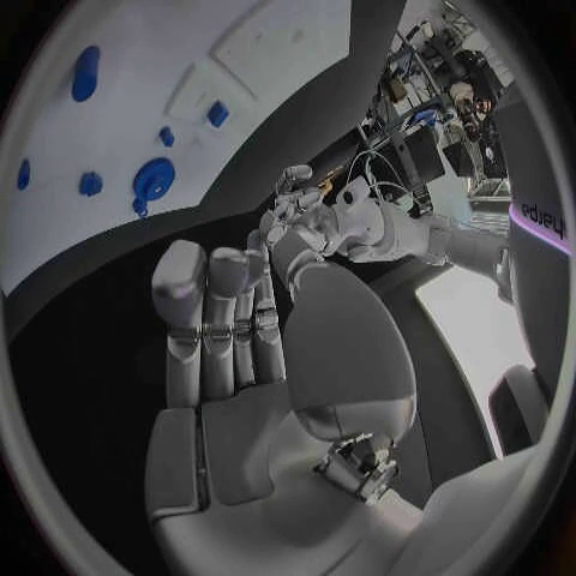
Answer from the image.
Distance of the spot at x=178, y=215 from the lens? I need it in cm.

around 30.3 cm

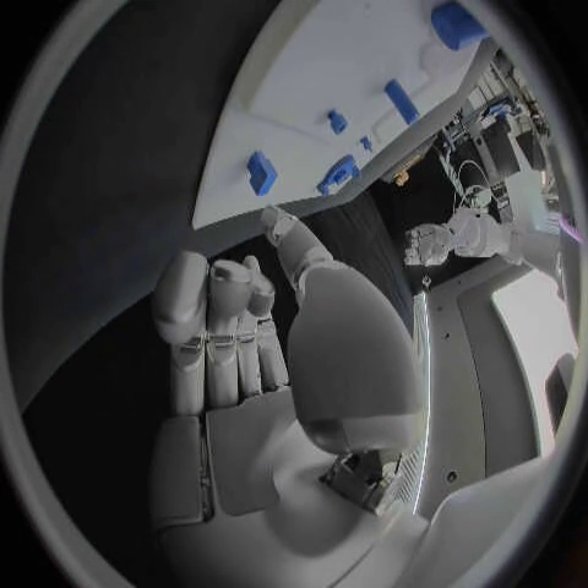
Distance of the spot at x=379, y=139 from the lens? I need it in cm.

around 21.6 cm

